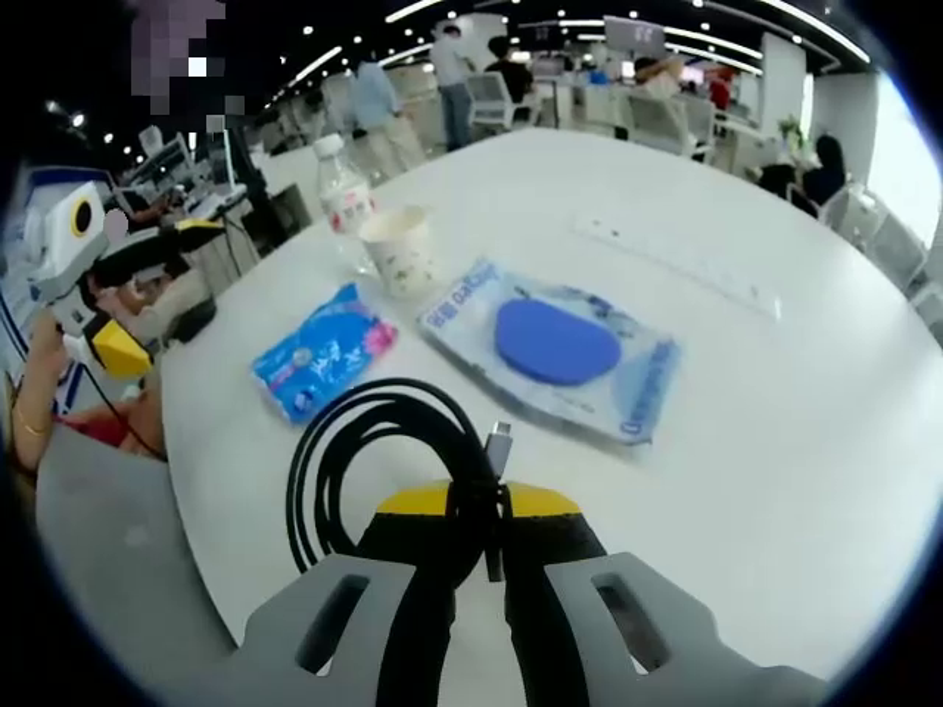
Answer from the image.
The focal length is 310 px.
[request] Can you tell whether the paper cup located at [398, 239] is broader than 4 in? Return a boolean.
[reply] false
